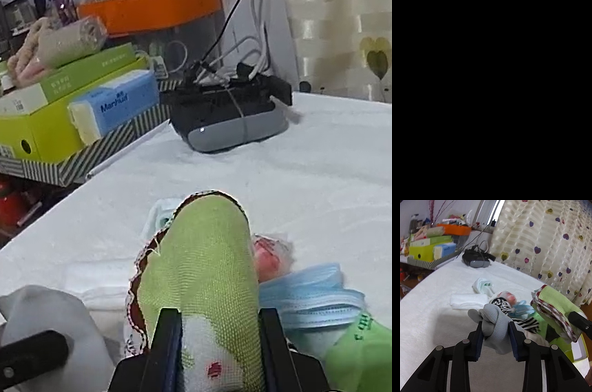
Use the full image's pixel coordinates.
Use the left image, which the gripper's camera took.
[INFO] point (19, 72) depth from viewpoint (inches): 38.0
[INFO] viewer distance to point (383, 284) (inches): 11.1
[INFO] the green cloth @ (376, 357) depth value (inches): 7.9
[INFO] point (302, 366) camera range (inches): 3.6
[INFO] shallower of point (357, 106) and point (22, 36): point (357, 106)
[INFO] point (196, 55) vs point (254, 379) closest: point (254, 379)
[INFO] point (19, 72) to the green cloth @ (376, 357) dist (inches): 40.0
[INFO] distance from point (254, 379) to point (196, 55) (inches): 33.7
